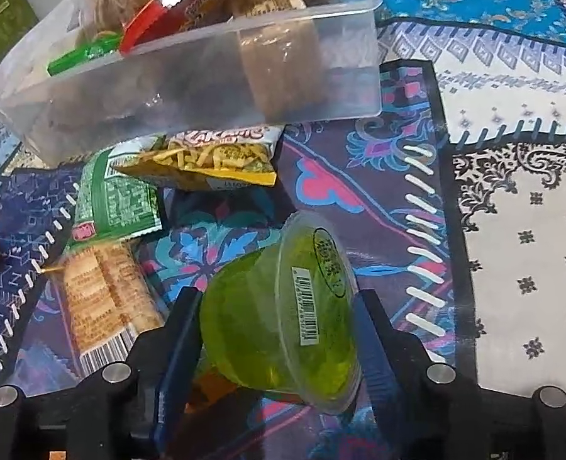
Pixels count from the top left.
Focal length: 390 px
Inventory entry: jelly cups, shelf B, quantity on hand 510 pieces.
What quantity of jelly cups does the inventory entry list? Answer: The entry lists 510 pieces.
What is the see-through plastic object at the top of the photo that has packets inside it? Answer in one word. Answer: Container
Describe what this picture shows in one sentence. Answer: A dark two-fingered gripper is around a tilted green jelly cup on a patterned cloth, with snack packets and a clear plastic container of more items nearby.
How far from the camera would you say the green packet located at 117,198 is in m? Answer: About 0.184 m
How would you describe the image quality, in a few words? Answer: Slightly soft, with fairly even lighting
Which is the more faraway one, the point at 34,240 or the yellow snack bag located at 211,160? Answer: The point at 34,240
